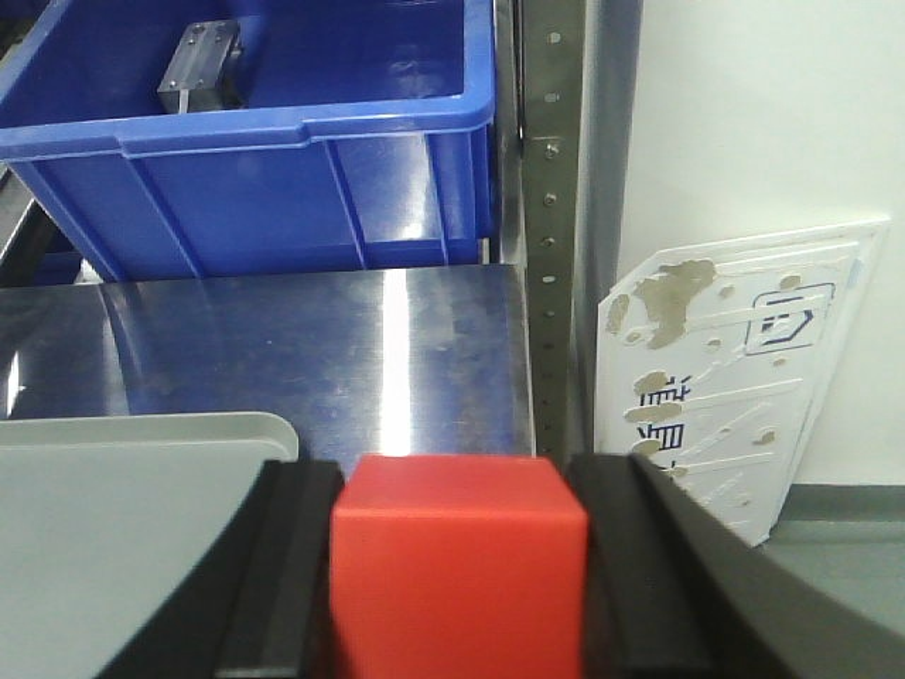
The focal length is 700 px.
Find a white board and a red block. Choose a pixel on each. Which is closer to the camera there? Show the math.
White board: at (737, 369), depth: about 90.0 cm
Red block: at (461, 565), depth: about 8.9 cm
Depths: 8.9 < 90.0
Closer to the camera: red block
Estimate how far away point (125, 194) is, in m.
0.505
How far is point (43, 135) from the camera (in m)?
0.474
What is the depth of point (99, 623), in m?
0.365
